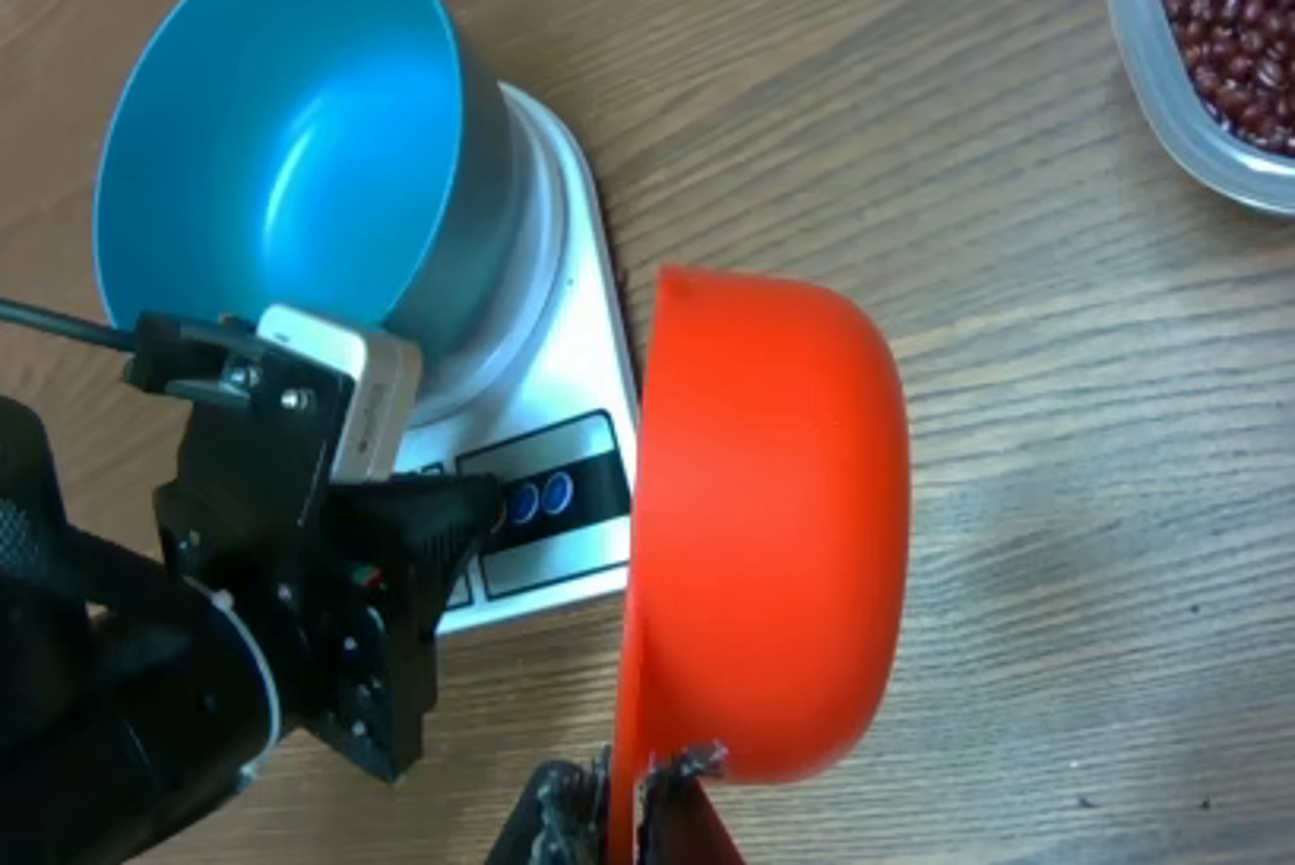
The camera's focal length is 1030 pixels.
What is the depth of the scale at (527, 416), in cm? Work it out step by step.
Actual span ≈ 19.5 cm
Opposite edges: (507, 619), (536, 104)
Apparent span = √((536 − 507)² + (619 − 104)²) = 516 px
Depth = focal length × actual span ÷ apparent span = 1030 × 19.5 ÷ 516 = 38.9 cm
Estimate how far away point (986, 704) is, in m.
0.316
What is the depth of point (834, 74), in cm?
36.9
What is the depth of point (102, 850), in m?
0.236
